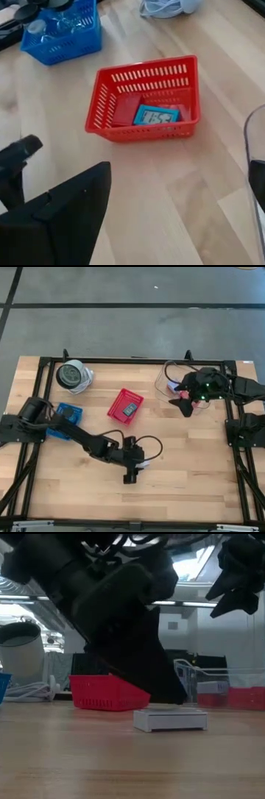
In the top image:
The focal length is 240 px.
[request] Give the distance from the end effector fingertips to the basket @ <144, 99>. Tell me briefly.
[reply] Looks like 29.2 centimeters.
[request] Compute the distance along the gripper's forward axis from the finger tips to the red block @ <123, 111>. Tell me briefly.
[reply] 26.6 centimeters ahead.
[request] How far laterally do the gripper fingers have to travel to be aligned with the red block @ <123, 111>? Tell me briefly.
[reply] About 7.0 centimeters left, I think.
